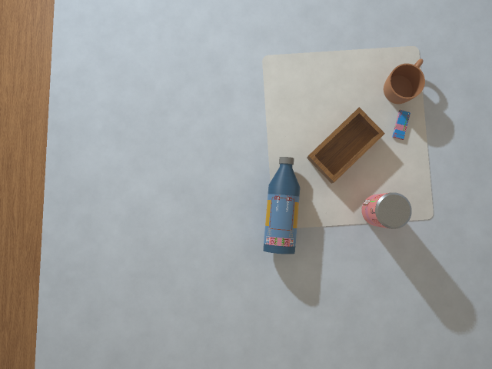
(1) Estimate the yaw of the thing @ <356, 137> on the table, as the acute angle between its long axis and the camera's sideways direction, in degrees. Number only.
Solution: 43
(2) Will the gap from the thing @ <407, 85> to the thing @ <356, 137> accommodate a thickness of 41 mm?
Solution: yes
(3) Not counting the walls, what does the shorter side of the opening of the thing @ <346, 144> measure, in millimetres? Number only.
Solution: 57
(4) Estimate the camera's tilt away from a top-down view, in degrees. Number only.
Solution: 5
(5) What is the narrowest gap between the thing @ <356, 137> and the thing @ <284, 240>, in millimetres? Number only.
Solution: 28
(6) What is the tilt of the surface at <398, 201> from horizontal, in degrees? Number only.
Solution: 1
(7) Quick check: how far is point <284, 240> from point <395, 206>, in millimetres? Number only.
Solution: 216
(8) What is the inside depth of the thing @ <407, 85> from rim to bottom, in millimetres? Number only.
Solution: 56
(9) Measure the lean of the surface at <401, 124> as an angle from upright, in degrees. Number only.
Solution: 90
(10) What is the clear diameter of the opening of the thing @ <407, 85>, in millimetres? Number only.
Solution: 66
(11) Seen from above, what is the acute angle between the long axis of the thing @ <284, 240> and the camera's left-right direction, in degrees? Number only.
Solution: 85
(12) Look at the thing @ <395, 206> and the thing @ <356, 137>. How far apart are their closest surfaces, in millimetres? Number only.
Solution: 73
